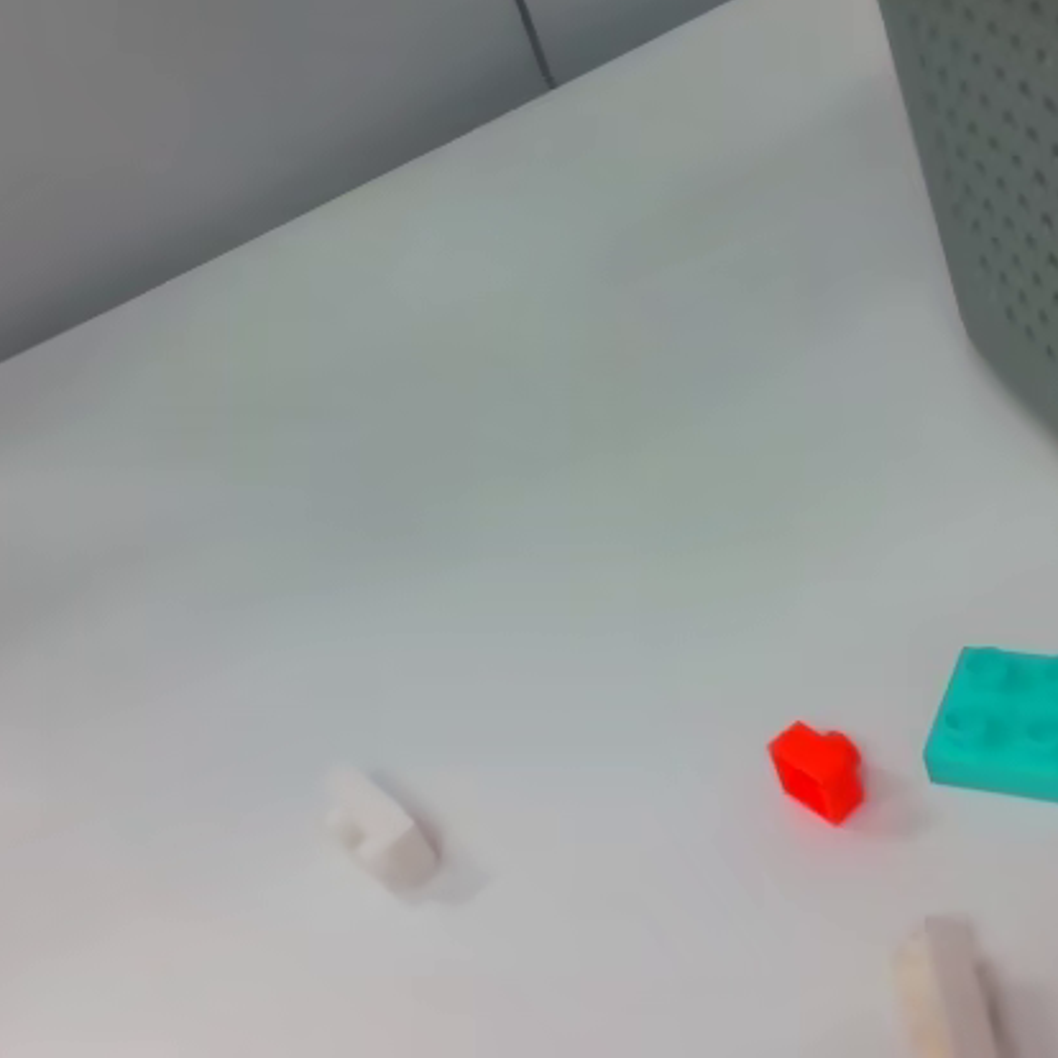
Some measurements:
Input: Quick check: the red block at (816, 765) wider than 50 mm?
(a) Yes (b) No
Output: (b)
Input: What's the as-the-crow-flies distance from the teal block at (1020, 727) to the red block at (816, 765)?
(a) 12 mm (b) 27 mm (c) 42 mm (d) 18 mm
Output: (c)
Input: Compute the depth of the teal block at (1020, 727) in camera coordinates.
(a) 318 mm (b) 509 mm
Output: (a)
Input: Give the depth of the red block at (816, 765) relative to the camera.
(a) 323 mm (b) 210 mm (c) 497 mm (d) 765 mm
Output: (a)
